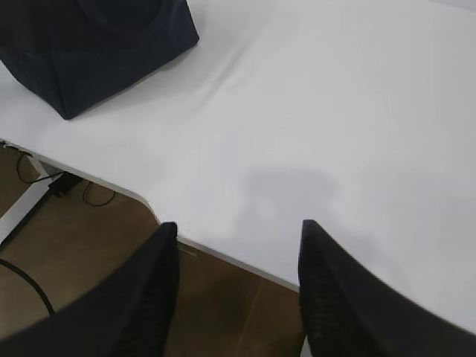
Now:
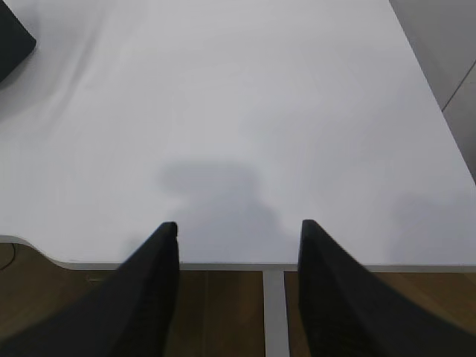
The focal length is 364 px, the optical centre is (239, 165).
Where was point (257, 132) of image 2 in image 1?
[365, 176]
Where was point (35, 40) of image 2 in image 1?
[198, 36]
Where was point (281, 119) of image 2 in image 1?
[392, 172]
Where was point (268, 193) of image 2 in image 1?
[357, 238]
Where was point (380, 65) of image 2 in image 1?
out of view
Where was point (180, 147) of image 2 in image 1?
[289, 167]
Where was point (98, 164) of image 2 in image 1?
[217, 159]
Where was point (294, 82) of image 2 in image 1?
[418, 139]
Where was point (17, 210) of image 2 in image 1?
[146, 175]
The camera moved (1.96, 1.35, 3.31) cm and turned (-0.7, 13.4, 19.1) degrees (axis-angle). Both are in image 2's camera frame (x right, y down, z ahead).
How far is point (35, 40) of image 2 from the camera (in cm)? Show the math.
Same point in image 1: (198, 36)
Lens distortion: small
Corrected for the turn = (198, 36) rotated by (0.7, -13.4, -19.1) degrees = (64, 59)
Disparity in x = 64 - 35 = 29 px
Pixels from centre = 64 - 239 = -175 px
Depth = (focal length * move right - pixels from centre * move ahead) / disparity = (364 * 1.96 - (-175) * 3.31) / 29 = (713.44 - (-579.25)) / 29 = 1292.69 / 29 = 44.6 cm
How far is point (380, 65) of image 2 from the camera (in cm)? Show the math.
Same point in image 1: out of view, so can't triangulate
Depth ≈ 46.7 cm
